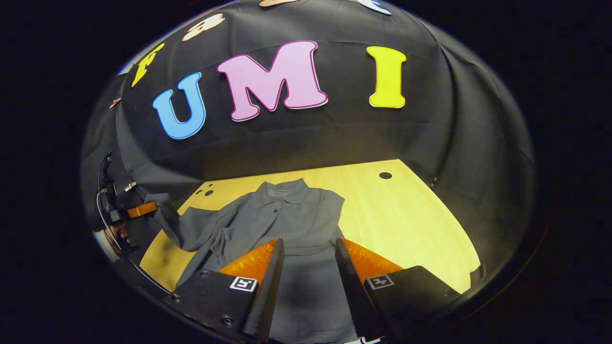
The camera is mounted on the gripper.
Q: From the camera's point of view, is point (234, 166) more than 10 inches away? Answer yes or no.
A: Yes.
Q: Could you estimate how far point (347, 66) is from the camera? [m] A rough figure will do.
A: 0.37 metres.
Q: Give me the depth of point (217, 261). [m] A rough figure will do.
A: 0.28 metres.
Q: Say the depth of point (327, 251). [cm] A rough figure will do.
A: 31 centimetres.
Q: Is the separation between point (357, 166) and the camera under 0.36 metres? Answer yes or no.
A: No.
